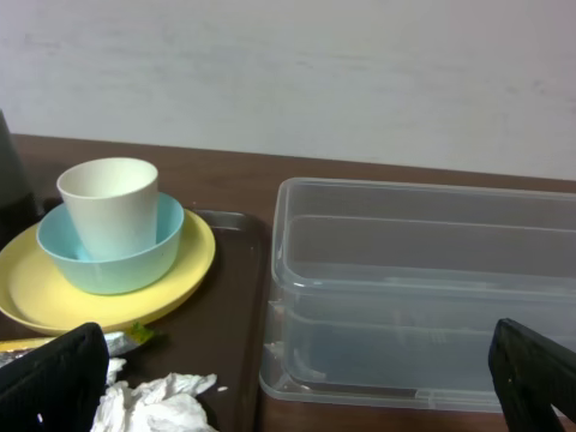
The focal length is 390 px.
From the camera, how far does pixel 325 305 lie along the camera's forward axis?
0.220 metres

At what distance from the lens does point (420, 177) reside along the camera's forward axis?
1.853ft

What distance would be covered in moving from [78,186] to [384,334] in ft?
0.875

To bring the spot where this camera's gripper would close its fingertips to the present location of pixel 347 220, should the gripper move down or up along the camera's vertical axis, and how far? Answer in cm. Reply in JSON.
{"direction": "up", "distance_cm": 3.1}

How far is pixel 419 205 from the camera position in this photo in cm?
32.6

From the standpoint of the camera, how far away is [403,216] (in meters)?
0.333

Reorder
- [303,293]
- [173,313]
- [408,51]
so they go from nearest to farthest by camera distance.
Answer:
[303,293]
[173,313]
[408,51]

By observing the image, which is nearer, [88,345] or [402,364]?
[88,345]

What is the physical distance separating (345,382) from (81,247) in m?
0.246

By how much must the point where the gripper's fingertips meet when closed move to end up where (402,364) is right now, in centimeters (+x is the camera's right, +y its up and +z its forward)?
(7.3, -6.1, 15.5)

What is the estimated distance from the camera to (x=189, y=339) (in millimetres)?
294

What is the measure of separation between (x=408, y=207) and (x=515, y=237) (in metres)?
0.107

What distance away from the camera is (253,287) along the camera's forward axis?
1.135 ft

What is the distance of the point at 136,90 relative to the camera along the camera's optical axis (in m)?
0.569

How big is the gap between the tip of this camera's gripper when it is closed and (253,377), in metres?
0.188

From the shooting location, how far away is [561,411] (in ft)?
0.234

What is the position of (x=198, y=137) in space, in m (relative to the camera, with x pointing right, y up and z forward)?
(-0.137, 0.121, 0.599)

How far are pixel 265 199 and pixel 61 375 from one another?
16.27 inches

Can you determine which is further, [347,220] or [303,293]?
[347,220]

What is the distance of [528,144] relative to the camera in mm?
561

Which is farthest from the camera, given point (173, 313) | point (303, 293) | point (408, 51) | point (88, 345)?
point (408, 51)

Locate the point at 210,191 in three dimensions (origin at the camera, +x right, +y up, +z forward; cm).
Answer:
(-9.8, 3.1, 49.8)

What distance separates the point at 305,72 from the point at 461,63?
208 mm

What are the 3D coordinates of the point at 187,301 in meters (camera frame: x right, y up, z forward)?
(-0.084, -0.072, 0.328)

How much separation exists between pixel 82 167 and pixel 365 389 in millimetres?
284

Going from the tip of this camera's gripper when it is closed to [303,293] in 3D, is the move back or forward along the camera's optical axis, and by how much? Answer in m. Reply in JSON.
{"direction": "forward", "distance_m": 0.119}

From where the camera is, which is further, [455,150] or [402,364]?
[455,150]
